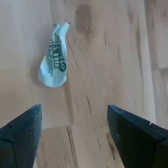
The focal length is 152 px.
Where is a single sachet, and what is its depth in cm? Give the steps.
Position in the image: (53, 66)
Endpoints: (51, 87), (55, 25)
Size in pixels = √((55 - 51)² + (87 - 25)²) = 62 px
Physical size ≈ 5.9 cm
Depth = focal length · physical size / size in pixels = 152 · 5.9 / 62 = 14.5 cm
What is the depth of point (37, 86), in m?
0.147
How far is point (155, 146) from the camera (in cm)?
5.9
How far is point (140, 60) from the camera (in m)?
0.156
